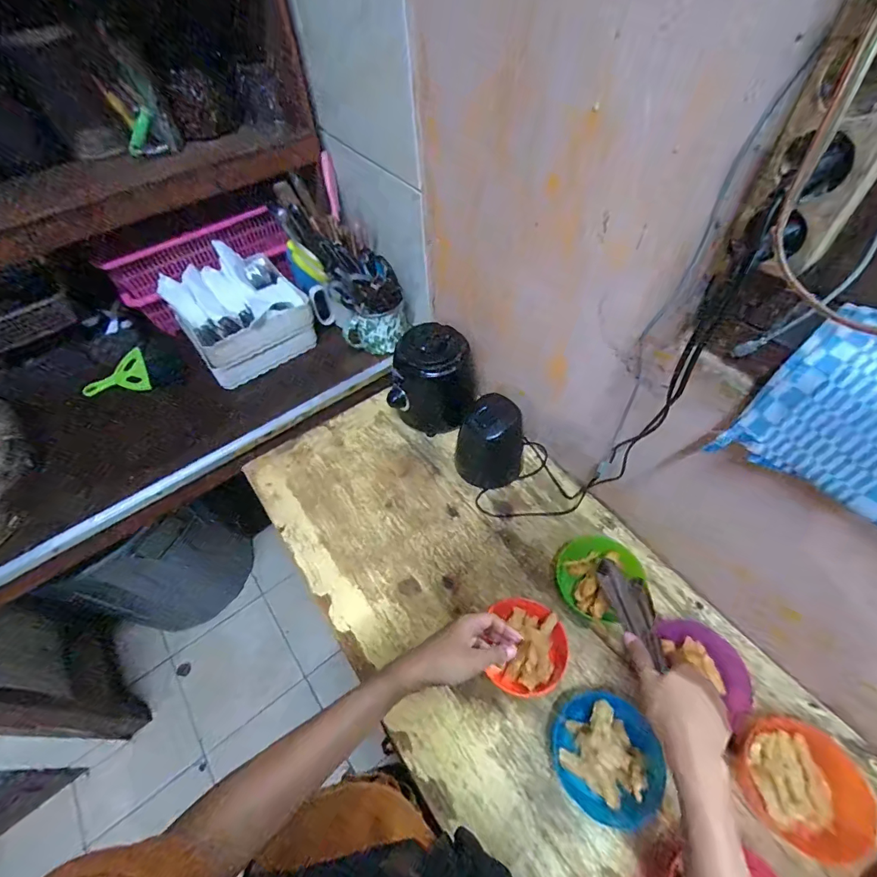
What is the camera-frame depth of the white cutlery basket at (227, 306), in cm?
87.0
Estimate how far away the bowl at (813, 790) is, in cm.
46.7
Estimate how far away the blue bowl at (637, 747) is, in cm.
48.6
